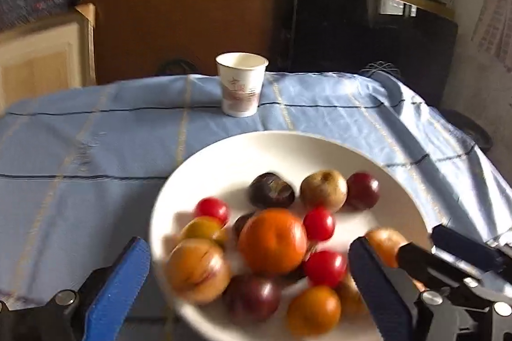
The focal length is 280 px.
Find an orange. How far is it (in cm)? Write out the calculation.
Position in the image: (273, 243)
Edges: (238, 241), (307, 241)
Size in the image = 307 - 238 = 69 px
Actual size ≈ 4.7 cm
Depth = focal length · actual size / size in the image = 280 · 4.7 / 69 = 19.1 cm
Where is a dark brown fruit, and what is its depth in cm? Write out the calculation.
Position in the image: (268, 190)
Edges: (247, 190), (293, 189)
Size in the image = √((293 - 247)² + (190 - 189)²) = 46 px
Actual size ≈ 4.5 cm
Depth = focal length · actual size / size in the image = 280 · 4.5 / 46 = 27.4 cm
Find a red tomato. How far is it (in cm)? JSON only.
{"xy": [324, 268], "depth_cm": 18.0}
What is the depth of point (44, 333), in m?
0.050
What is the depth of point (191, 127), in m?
0.389
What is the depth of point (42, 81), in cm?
94.2
